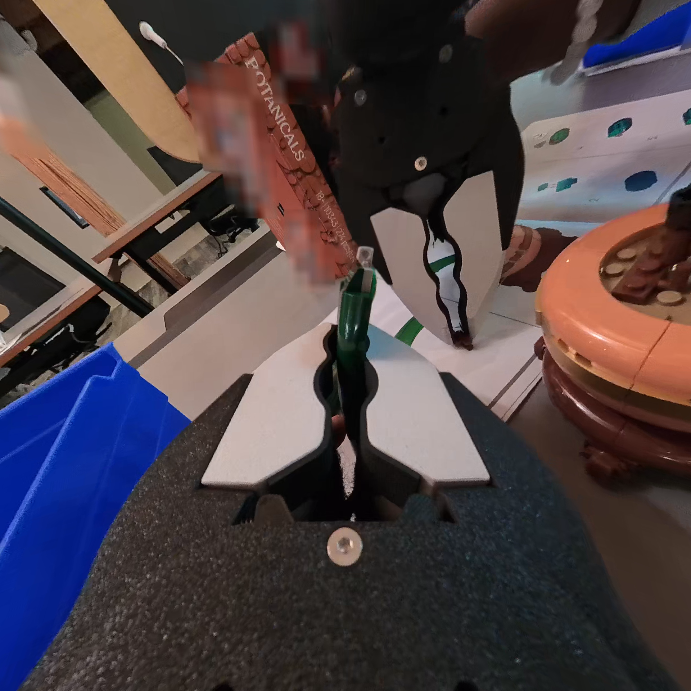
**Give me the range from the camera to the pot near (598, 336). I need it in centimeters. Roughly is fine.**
It's about 8 cm away.

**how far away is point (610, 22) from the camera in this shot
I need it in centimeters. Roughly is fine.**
About 16 cm from the camera.

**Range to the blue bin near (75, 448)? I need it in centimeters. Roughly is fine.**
13 cm, roughly.

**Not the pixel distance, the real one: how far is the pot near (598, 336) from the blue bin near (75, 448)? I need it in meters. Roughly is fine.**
Approximately 0.20 m.

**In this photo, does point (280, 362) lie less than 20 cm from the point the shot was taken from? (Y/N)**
Y

